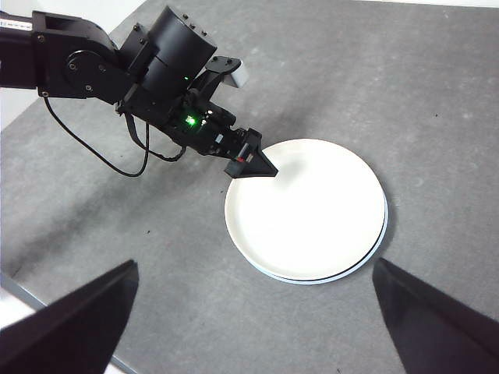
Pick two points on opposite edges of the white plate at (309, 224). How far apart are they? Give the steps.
True span ≈ 20.2 cm
Edge pixels: (253, 265), (361, 160)
Span in the image = √((361 − 253)² + (265 − 160)²) = 151 px
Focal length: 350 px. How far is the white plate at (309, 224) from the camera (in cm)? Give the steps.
Distance from the camera = focal length × true span ÷ span in the image = 350 × 20.2 ÷ 151 = 46.8 cm
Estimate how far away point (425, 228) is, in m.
0.43
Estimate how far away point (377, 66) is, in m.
0.61
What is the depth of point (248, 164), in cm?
44.3
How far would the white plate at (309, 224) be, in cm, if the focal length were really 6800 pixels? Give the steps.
Distance from the camera = focal length × true span ÷ span in the image = 6800 × 20.2 ÷ 151 = 909.7 cm
